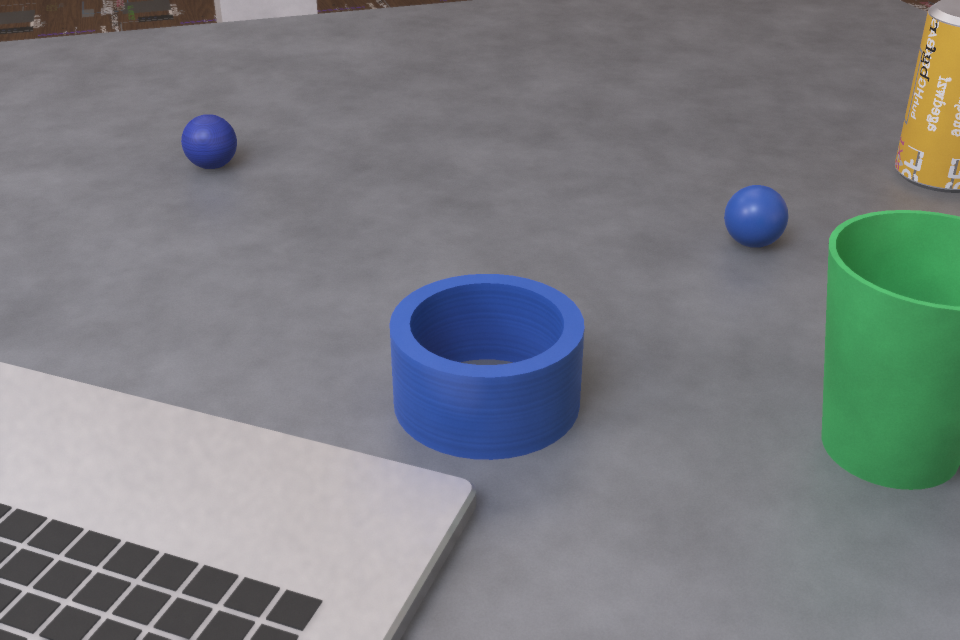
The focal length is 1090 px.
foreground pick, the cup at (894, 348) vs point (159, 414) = cup at (894, 348)
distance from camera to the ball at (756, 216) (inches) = 27
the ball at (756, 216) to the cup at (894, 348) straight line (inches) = 9
